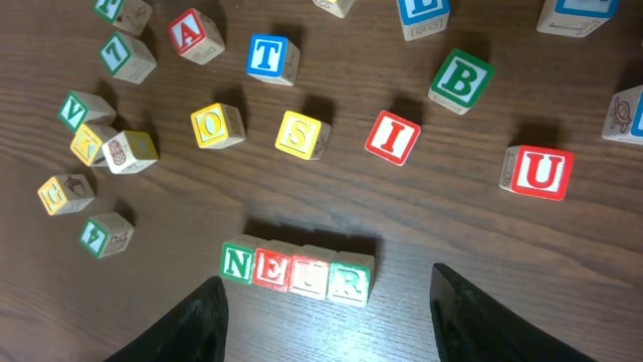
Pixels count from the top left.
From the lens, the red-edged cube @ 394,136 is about 8.8 inches away.
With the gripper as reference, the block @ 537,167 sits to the right.
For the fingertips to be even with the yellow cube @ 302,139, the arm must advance 6.3 inches.
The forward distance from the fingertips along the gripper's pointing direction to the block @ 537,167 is 4.5 inches.
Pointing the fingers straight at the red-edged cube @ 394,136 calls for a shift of 2.0 inches right and 0.2 inches up.
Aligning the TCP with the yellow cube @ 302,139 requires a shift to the left.
